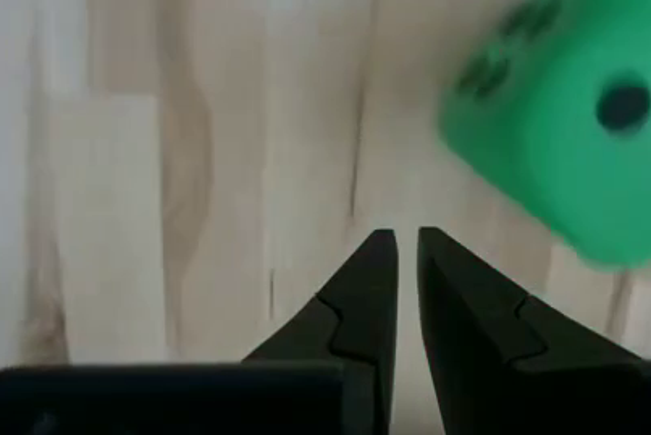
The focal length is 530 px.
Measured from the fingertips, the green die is 3 in away.
